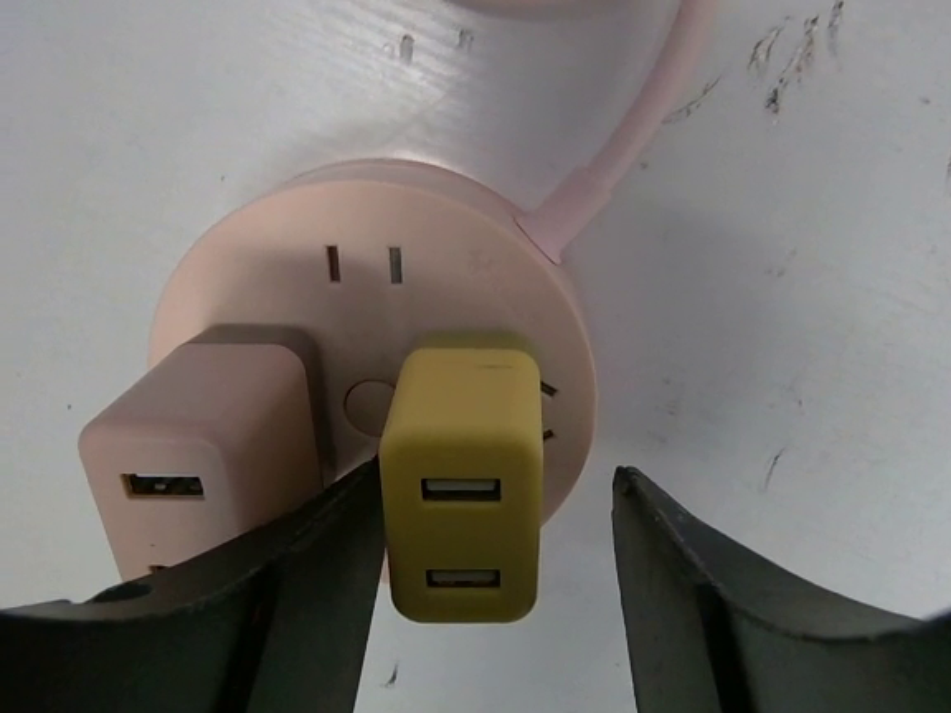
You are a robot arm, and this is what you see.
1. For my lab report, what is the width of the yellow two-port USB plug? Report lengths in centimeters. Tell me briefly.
2.7 cm
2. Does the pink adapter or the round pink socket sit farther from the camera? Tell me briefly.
That would be the round pink socket.
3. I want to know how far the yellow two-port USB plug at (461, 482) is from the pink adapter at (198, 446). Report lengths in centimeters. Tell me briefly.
Looks like 4.3 cm.
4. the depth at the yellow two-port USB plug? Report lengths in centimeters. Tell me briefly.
Looks like 11.2 cm.
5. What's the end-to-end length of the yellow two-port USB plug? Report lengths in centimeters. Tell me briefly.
About 5.6 cm.
